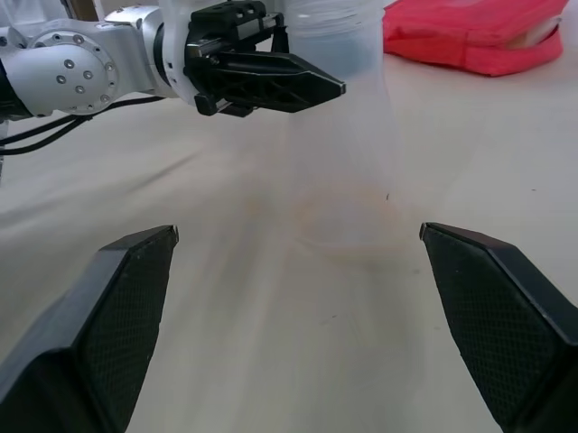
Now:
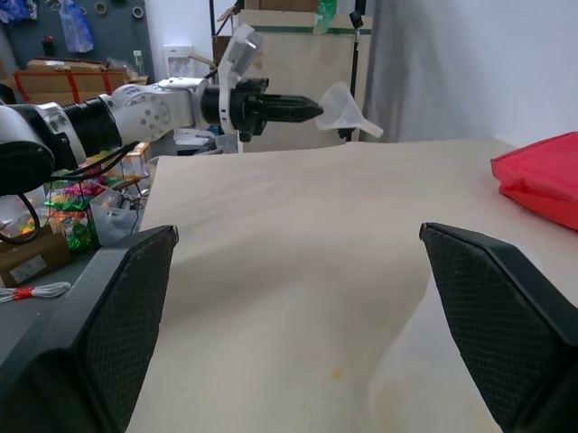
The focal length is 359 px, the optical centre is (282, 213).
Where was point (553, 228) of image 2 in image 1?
[428, 69]
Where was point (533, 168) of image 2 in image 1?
[406, 15]
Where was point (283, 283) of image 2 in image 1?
[180, 154]
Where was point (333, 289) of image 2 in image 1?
[232, 147]
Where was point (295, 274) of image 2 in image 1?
[192, 145]
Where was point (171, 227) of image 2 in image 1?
on the gripper
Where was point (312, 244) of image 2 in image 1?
[206, 118]
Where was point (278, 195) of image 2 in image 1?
hidden
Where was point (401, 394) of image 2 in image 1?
[307, 206]
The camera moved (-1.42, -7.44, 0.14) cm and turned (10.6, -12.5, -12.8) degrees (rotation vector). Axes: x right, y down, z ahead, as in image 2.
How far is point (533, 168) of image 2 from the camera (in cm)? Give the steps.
Same point in image 1: (406, 15)
Lens distortion: small
With the camera's turn undone = (406, 15) rotated by (-10.6, 12.5, 12.8) degrees = (525, 118)
Shift in y = 118 - 168 = -50 px
Pixels from centre = 118 - 213 = -95 px
Depth = (focal length * move down - pixels from centre * move ahead) / shift = (359 * (-7.44) - (-95) * 0.14) / (-50) = (-2670.96 - (-13.3)) / (-50) = -2657.66 / (-50) = 53.2 cm
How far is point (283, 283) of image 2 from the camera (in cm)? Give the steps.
Same point in image 1: (180, 154)
Lens distortion: small
With the camera's turn undone = (180, 154) rotated by (-10.6, 12.5, 12.8) degrees = (269, 210)
Shift in y = 210 - 283 = -73 px
Pixels from centre = 210 - 213 = -3 px
Depth = (focal length * move down - pixels from centre * move ahead) / shift = (359 * (-7.44) - (-3) * 0.14) / (-73) = (-2670.96 - (-0.42)) / (-73) = -2670.54 / (-73) = 36.6 cm
